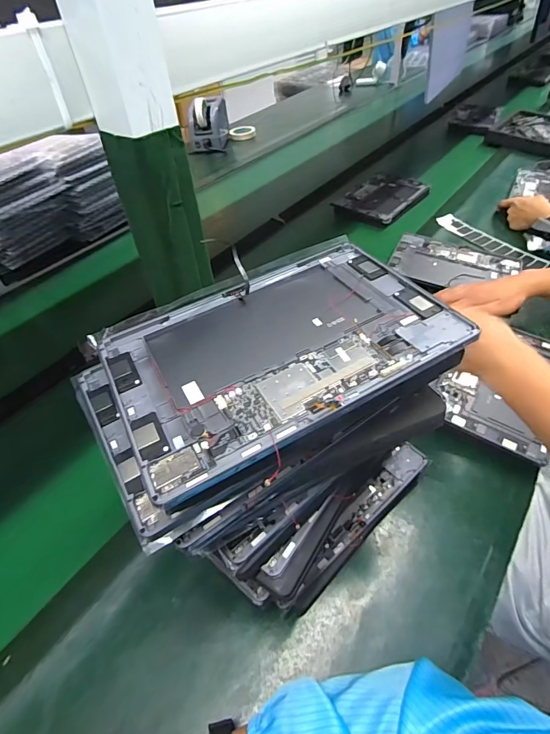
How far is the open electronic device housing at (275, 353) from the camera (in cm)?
31.2
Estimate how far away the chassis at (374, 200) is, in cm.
105.6
